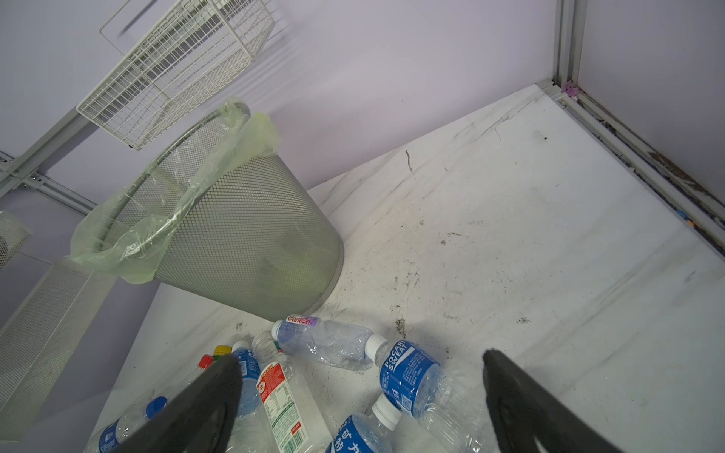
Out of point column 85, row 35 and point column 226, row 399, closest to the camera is point column 226, row 399.
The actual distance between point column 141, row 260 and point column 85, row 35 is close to 45.9 cm.
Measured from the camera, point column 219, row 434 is 8.2 cm away.
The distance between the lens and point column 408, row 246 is 44.1 cm.
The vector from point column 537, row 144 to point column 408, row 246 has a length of 26.9 cm.
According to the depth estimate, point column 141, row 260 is 25.5 cm from the camera.
